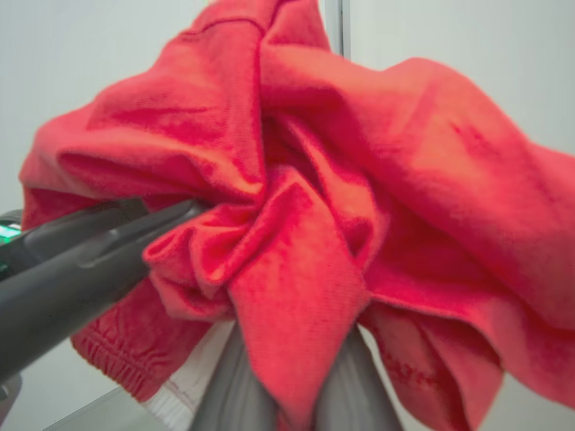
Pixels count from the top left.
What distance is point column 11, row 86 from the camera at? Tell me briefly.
Somewhere near 425 millimeters.
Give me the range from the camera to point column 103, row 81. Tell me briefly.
It's 488 millimeters away.
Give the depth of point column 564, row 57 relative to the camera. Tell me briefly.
484 millimeters.
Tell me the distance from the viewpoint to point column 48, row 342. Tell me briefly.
About 78 millimeters.
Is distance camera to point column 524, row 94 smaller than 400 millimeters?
No.
